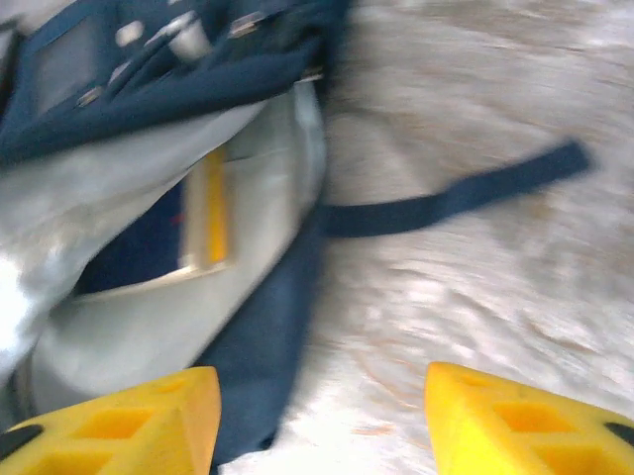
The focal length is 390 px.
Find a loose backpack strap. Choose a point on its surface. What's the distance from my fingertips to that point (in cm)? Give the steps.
Where the fingertips would meet: at (323, 384), depth ≈ 9.4 cm
Loose backpack strap: at (466, 193), depth ≈ 25.1 cm
Forward = object depth - fingertip depth = 25.1 - 9.4 = 15.7 cm
Right of the fingertips ≈ 9.4 cm
Down from the fingertips ≈ -6.4 cm
Straight-line distance = √(forward² + right² + down²) = √(15.7² + 9.4² + (-6.4)²) = 19.4 cm
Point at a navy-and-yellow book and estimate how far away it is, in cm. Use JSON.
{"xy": [158, 248], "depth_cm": 26.9}
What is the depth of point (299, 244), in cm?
21.3
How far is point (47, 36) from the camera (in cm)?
36.9
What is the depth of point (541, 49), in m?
0.25
